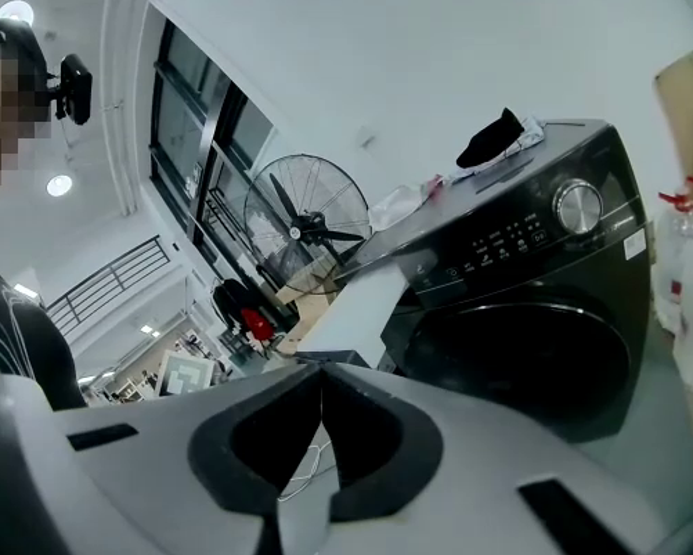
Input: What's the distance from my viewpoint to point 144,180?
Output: 3.12 m
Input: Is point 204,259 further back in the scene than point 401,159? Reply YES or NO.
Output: YES
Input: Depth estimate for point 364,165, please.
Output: 1.06 m
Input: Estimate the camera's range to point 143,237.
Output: 3.65 m
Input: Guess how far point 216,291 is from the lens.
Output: 3.05 m
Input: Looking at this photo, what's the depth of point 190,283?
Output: 4.23 m
